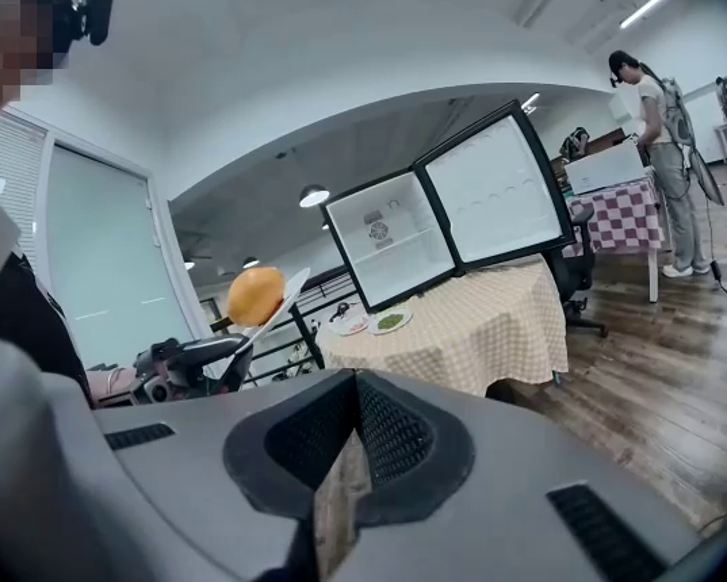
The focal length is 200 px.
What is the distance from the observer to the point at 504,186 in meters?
0.521

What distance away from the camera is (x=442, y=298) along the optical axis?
66.6 cm

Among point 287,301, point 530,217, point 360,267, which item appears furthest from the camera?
point 360,267

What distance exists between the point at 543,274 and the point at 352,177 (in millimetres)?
4152

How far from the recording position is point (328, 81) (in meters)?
1.259

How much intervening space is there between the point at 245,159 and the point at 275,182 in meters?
1.875

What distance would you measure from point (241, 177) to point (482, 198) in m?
3.323

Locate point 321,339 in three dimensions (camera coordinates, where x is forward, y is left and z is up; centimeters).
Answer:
(79.7, 16.5, -19.3)

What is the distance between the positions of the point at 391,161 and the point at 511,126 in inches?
158.71

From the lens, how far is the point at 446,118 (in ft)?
9.427

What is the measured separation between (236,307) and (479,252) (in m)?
0.723

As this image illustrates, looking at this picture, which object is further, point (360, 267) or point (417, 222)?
point (417, 222)

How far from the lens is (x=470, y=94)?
147.1cm

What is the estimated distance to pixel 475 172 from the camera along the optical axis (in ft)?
1.838

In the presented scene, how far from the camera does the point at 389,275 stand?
0.983 metres

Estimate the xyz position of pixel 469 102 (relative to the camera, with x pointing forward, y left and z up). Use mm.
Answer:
(2471, -1882, 3196)

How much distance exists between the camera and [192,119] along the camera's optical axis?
3.885ft

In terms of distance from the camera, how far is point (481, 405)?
2.79 inches

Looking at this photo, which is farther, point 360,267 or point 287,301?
point 360,267

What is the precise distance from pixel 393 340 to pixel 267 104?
207.8 centimetres

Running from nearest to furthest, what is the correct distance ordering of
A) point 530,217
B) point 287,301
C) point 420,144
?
1. point 287,301
2. point 530,217
3. point 420,144

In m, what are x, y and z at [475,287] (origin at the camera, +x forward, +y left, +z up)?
(0.611, -0.358, 0.006)

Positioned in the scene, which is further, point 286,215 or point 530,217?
point 286,215
